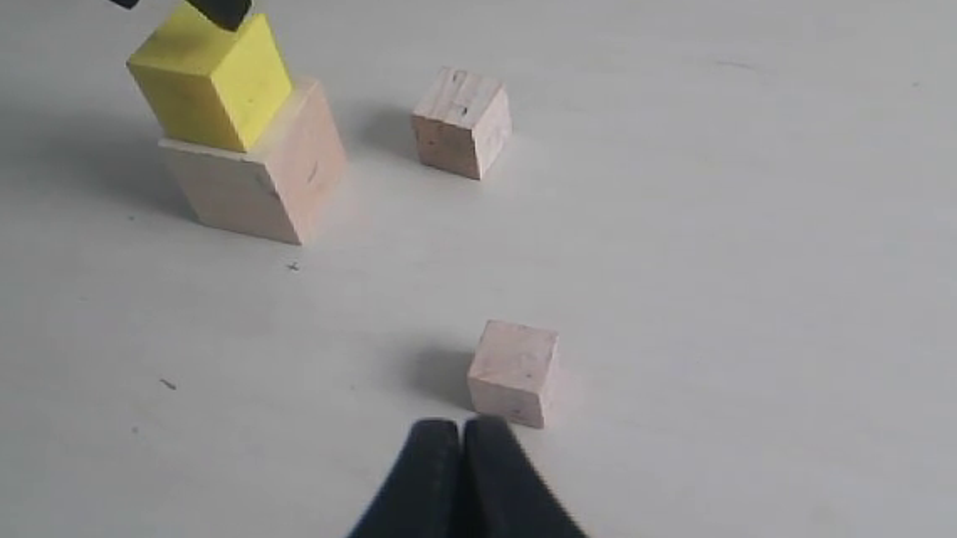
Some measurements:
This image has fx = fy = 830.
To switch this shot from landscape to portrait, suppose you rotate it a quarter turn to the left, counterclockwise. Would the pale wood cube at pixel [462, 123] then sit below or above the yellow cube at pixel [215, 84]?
above
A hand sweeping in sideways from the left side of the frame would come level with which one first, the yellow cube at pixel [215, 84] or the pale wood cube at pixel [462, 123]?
the yellow cube
